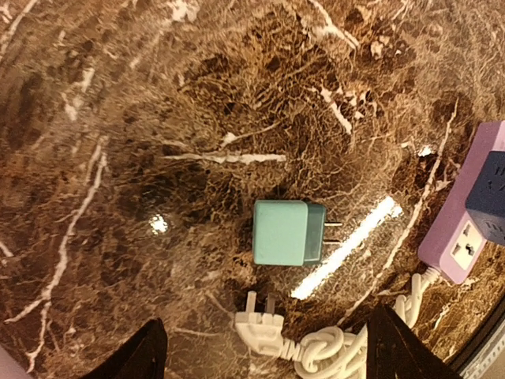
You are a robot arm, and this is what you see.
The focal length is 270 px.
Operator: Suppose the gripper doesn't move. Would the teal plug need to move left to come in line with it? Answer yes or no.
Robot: yes
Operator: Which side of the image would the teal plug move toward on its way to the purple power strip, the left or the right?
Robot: right
